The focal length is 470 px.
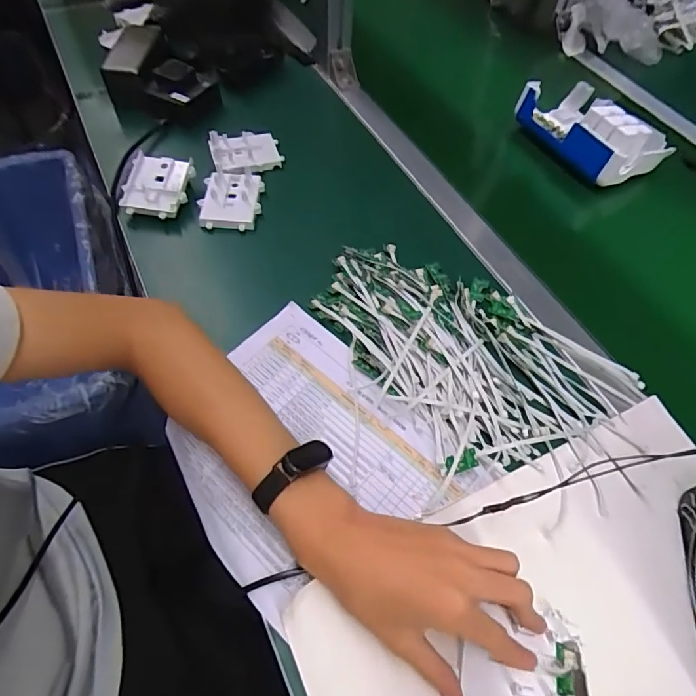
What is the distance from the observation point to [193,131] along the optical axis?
0.602m

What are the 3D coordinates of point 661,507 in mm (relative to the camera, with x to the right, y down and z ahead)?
(261, 133, 382)

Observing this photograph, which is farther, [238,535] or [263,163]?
[263,163]

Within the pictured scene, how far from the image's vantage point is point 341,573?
0.996ft

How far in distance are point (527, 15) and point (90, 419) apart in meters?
0.972

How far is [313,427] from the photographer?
0.415 m

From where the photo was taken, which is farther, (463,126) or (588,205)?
(463,126)

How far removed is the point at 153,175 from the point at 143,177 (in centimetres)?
1.1

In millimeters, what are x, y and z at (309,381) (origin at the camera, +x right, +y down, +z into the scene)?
(-35, 31, 436)

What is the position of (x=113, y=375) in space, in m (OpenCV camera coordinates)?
(-0.297, 0.035, 0.601)

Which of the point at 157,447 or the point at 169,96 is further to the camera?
the point at 157,447

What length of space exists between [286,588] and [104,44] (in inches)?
30.82

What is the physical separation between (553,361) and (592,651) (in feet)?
0.781

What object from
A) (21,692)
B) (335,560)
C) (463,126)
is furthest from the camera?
(463,126)

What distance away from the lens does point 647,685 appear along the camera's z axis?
328 millimetres

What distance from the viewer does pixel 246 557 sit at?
0.355 m

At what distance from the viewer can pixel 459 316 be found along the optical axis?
46.4cm

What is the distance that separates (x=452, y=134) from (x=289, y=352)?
0.881m

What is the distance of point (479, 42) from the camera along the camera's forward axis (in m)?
0.972

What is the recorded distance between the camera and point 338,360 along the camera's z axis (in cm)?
44.9

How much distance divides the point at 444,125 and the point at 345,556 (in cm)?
106.7

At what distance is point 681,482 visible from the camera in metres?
0.386

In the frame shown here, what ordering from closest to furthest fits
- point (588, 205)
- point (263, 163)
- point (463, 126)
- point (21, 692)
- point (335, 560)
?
point (335, 560), point (21, 692), point (263, 163), point (588, 205), point (463, 126)
